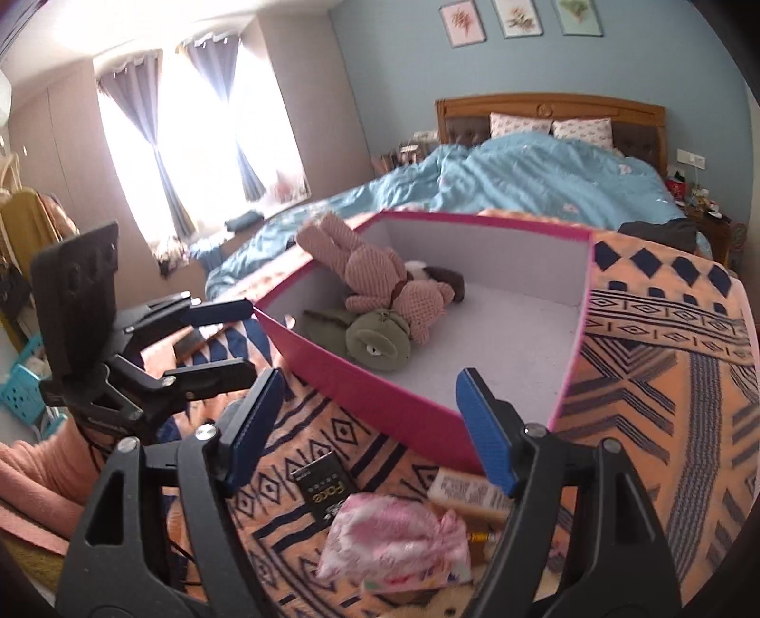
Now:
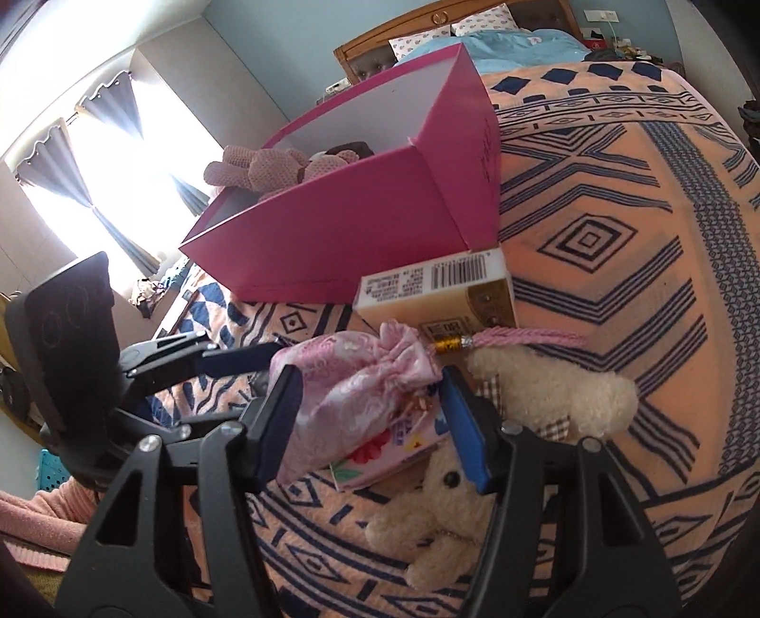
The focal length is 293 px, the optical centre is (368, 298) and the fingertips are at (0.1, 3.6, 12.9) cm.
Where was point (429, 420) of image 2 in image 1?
[445, 574]
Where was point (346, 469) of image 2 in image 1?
[375, 583]
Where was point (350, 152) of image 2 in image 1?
[449, 288]
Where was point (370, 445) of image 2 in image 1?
[400, 575]
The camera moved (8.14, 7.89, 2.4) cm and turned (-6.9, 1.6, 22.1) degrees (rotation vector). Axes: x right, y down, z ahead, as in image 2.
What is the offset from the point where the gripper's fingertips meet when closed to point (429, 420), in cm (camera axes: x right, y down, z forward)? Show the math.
Same point in image 1: (445, 574)
Lens distortion: too large to triangulate
Estimated depth ≈ 11.8 cm
Right of the camera ≈ 2.6 cm
Down from the camera ≈ 5.3 cm
From the fingertips = (right, down, depth) - fingertips = (2.6, 5.3, 11.8) - (0.1, 3.6, 12.9) = (2.5, 1.7, -1.1) cm
Would closing now pinch that exact spot? maybe
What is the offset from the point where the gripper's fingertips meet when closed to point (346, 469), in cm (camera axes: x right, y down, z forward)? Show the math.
Same point in image 1: (375, 583)
Lens distortion: too large to triangulate
Estimated depth ≈ 12.3 cm
Right of the camera ≈ -1.0 cm
Down from the camera ≈ 8.2 cm
From the fingertips = (right, down, depth) - fingertips = (-1.0, 8.2, 12.3) - (0.1, 3.6, 12.9) = (-1.1, 4.6, -0.6) cm
Would closing now pinch that exact spot? no
